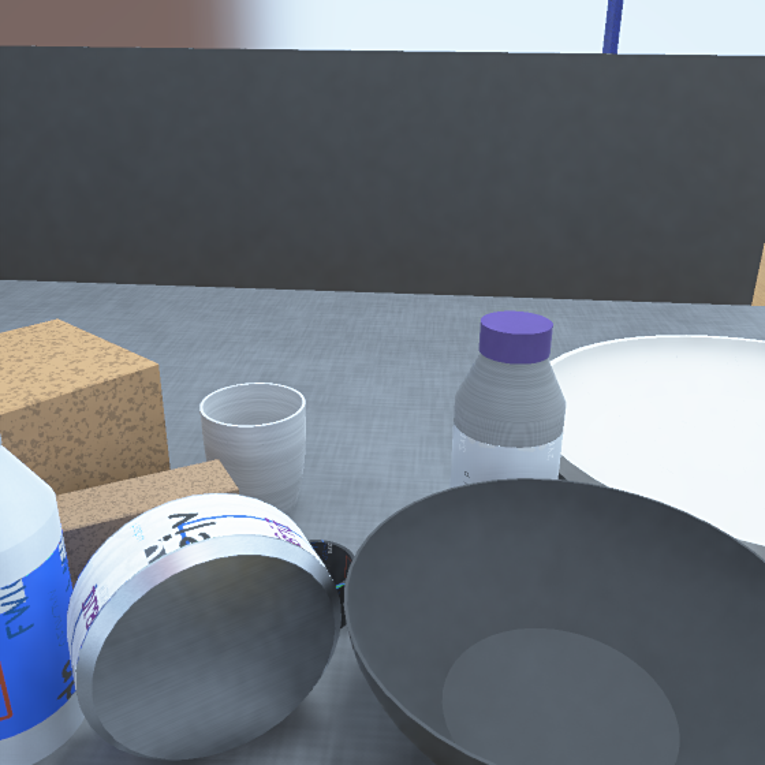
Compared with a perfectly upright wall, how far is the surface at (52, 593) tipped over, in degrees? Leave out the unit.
0
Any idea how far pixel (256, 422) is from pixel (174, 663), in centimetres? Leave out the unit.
19.2
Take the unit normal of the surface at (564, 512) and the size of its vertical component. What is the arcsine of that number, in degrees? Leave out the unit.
23
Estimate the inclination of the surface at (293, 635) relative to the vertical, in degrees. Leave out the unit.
0
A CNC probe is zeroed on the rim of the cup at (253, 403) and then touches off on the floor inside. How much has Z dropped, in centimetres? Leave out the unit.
5.1
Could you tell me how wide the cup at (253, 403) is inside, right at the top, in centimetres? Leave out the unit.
4.9
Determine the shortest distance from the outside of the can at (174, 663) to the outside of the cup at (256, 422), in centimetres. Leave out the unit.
9.2
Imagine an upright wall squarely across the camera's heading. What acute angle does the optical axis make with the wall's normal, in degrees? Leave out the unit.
23
